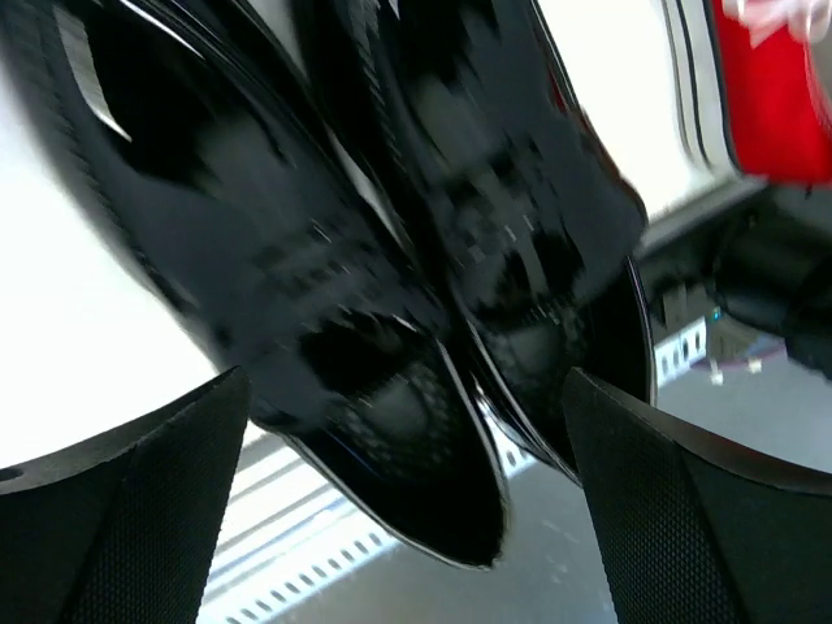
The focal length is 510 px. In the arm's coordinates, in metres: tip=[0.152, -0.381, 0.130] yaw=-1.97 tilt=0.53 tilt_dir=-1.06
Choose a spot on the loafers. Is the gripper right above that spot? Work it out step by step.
Loafers: pixel (390, 299)
Where the gripper would land: (378, 334)
Gap right in the picture ~ 0.006 m
Gap up in the picture ~ 0.010 m
Picture right, in the arm's axes = (cos(yaw), sin(yaw)) = (cos(-1.97), sin(-1.97)) = (-0.389, -0.921)
Picture up, in the arm's axes = (-sin(yaw), cos(yaw)) = (0.921, -0.389)
Move = gap right * picture right + gap up * picture up = 0.006 * (-0.389, -0.921) + 0.010 * (0.921, -0.389) = (0.007, -0.009) m
New position = tip + move = (0.152, -0.381) + (0.007, -0.009) = (0.159, -0.390) m
Distance to move = sqrt(0.007**2 + (-0.009)**2) = 0.011 m
Lined up (within 0.02 m)? 0.011 < 0.02, so yes
